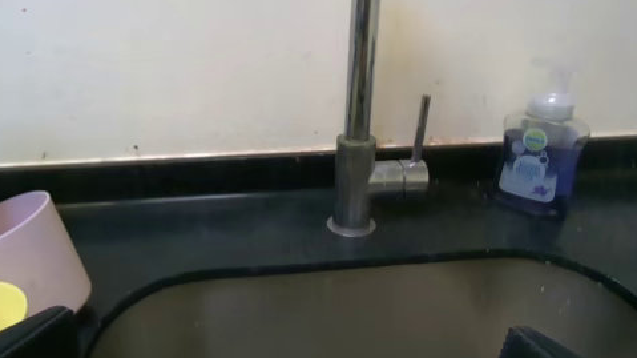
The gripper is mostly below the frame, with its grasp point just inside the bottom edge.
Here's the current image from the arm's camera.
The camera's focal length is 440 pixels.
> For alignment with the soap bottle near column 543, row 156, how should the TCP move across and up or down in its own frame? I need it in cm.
right by 24.0 cm and down by 9.5 cm
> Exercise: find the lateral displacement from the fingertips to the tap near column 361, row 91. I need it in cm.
right by 5.5 cm
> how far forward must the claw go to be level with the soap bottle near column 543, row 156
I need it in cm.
31.7 cm
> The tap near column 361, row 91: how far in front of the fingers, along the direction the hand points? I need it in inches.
11.3 in
